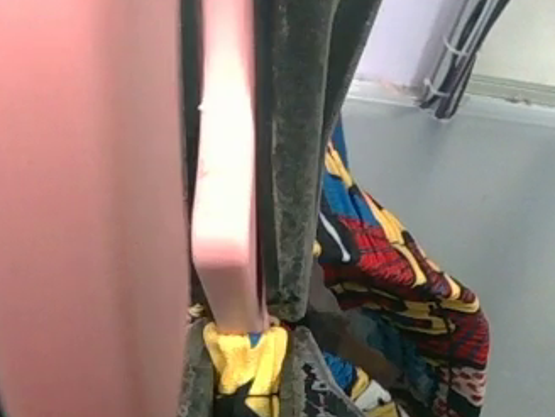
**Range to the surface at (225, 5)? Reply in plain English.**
The distance between the lens and the surface at (225, 5) is 8.3 cm.

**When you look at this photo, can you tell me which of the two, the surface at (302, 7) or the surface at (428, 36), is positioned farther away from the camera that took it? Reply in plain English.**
Seen from the camera, of the surface at (302, 7) and the surface at (428, 36) the further one is the surface at (428, 36).

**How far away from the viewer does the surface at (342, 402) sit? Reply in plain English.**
The distance between the lens and the surface at (342, 402) is 9.9 cm.

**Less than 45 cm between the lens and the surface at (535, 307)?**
No

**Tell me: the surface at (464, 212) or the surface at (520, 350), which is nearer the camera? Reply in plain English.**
Comparing the surface at (464, 212) and the surface at (520, 350), the smaller distance from the camera belongs to the surface at (520, 350).

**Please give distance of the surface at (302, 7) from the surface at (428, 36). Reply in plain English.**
The distance separating the surface at (302, 7) and the surface at (428, 36) is roughly 77.2 cm.

